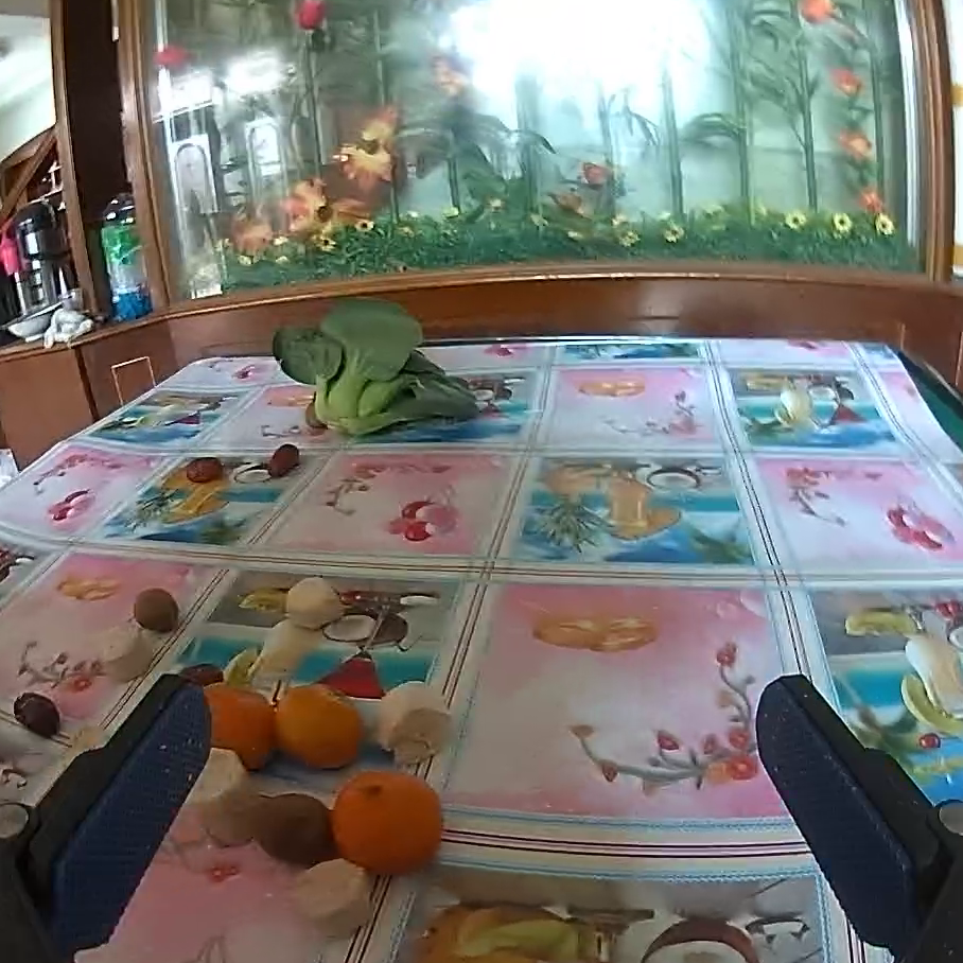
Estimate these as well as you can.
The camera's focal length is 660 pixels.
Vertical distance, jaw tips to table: 9.3 cm
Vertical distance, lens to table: 18.5 cm
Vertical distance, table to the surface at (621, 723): 0.0 cm
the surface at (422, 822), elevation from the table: 2.2 cm
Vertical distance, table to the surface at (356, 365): 5.5 cm
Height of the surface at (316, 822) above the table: 1.6 cm
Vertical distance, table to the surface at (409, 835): 2.1 cm
